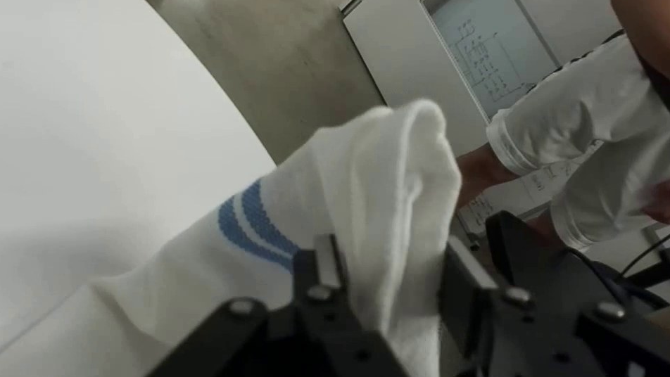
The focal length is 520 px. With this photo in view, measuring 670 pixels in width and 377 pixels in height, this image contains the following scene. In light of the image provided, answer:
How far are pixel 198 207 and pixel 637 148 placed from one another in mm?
1085

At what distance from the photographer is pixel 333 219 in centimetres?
16.5

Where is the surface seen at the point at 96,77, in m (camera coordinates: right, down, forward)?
(-0.151, -0.071, 0.318)

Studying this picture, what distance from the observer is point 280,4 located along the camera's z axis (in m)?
2.197

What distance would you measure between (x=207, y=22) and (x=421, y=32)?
3.075 ft

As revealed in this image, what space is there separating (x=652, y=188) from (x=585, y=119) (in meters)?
0.213

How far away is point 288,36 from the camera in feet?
6.919

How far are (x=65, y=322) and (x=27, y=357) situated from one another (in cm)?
2.2

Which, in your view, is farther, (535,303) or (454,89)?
(454,89)

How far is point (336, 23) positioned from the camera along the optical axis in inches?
97.13

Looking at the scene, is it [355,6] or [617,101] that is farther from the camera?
[355,6]

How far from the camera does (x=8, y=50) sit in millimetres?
284

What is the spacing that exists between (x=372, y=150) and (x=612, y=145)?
3.884ft

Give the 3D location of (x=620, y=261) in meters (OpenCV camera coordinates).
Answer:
(0.901, 0.234, 1.719)

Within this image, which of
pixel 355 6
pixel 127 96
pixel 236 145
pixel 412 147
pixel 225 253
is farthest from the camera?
pixel 355 6

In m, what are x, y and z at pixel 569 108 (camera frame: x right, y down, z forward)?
(0.484, -0.165, 1.133)

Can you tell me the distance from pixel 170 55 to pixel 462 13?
203.3 cm

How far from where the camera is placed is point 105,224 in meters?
0.272

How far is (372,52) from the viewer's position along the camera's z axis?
244.0 centimetres

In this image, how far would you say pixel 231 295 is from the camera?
19.7 cm

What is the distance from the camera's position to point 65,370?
0.217 meters

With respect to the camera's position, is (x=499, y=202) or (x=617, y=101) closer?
(x=617, y=101)

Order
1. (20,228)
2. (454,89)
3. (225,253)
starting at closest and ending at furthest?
(225,253) < (20,228) < (454,89)
